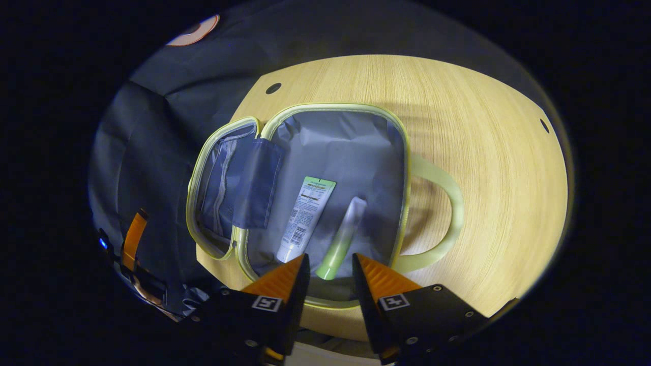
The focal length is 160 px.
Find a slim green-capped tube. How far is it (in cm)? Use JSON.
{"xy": [343, 236], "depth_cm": 20.0}
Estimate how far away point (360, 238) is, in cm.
20.5
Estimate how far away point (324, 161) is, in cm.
25.8
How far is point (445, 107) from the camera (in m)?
0.21
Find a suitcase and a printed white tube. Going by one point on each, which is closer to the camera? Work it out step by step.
Suitcase: at (402, 152), depth ≈ 17.0 cm
Printed white tube: at (305, 218), depth ≈ 22.7 cm
Comparison: 17.0 < 22.7
Closer: suitcase
